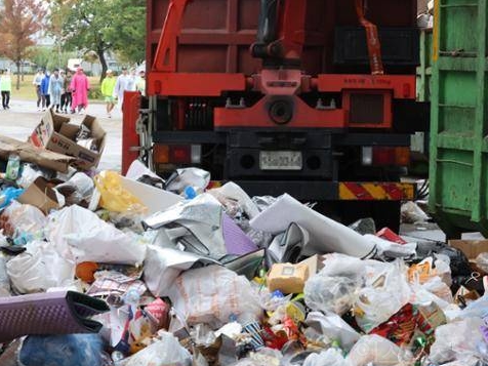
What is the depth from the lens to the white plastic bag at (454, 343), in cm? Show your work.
Edge pixels: (429, 349), (487, 349)
True size across the line of sight ≈ 23.8 cm
Apparent size = 487 − 429 = 58 px
Focal length ≈ 1180 px
Distance from the camera = focal length × true size ÷ apparent size = 1180 × 23.8 ÷ 58 = 484.2 cm
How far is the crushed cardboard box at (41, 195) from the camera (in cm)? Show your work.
Edge pixels: (23, 188), (59, 206)
True size across the line of sight ≈ 23.4 cm
Apparent size = √((59 − 23)² + (206 − 188)²) = 40 px
Distance from the camera = focal length × true size ÷ apparent size = 1180 × 23.4 ÷ 40 = 690.3 cm
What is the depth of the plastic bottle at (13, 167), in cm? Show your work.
Edge pixels: (16, 154), (10, 180)
True size across the line of sight ≈ 17.0 cm
Apparent size = √((16 − 10)² + (180 − 154)²) = 27 px
Distance from the camera = focal length × true size ÷ apparent size = 1180 × 17.0 ÷ 27 = 743.0 cm
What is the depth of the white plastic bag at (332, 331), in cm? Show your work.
Edge pixels: (305, 319), (358, 340)
True size across the line of sight ≈ 24.6 cm
Apparent size = √((358 − 305)² + (340 − 319)²) = 57 px
Distance from the camera = focal length × true size ÷ apparent size = 1180 × 24.6 ÷ 57 = 509.3 cm
